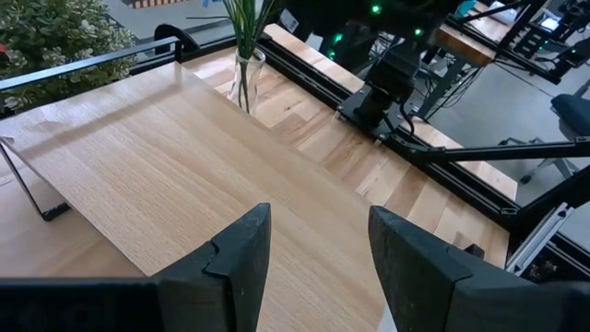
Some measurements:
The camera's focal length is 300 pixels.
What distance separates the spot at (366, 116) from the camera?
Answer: From the lens, the spot at (366, 116) is about 65 cm away.
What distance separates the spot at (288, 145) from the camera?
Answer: From the lens, the spot at (288, 145) is about 35 cm away.
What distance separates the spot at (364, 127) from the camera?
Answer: From the lens, the spot at (364, 127) is about 64 cm away.
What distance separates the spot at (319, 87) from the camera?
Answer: From the lens, the spot at (319, 87) is about 70 cm away.
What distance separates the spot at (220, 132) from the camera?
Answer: From the lens, the spot at (220, 132) is about 33 cm away.
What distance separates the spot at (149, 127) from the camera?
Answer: From the lens, the spot at (149, 127) is about 30 cm away.
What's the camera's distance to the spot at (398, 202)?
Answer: Measured from the camera, the spot at (398, 202) is 55 cm away.
